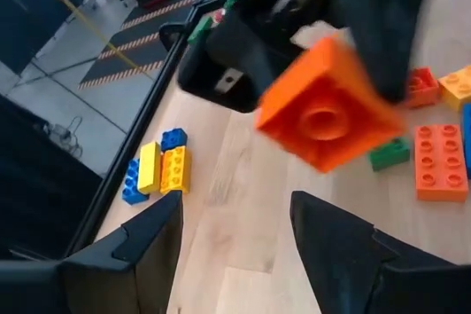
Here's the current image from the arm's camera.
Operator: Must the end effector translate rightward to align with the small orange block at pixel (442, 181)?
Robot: yes
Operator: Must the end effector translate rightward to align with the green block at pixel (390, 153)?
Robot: yes
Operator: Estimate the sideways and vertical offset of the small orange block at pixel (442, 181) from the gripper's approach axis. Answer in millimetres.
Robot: right by 166 millimetres and down by 36 millimetres
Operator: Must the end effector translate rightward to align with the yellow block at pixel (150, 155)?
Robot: no
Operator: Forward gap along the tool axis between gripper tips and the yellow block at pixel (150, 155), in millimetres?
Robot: approximately 261 millimetres
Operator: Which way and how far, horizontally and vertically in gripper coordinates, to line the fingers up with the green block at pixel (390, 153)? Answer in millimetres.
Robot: right by 145 millimetres and down by 27 millimetres
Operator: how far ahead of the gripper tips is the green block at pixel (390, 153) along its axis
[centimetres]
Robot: approximately 14.0 centimetres
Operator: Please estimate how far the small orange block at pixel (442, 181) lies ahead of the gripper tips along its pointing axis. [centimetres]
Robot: approximately 10.3 centimetres
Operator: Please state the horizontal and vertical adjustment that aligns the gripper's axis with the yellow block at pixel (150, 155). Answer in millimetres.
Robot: left by 93 millimetres and down by 73 millimetres
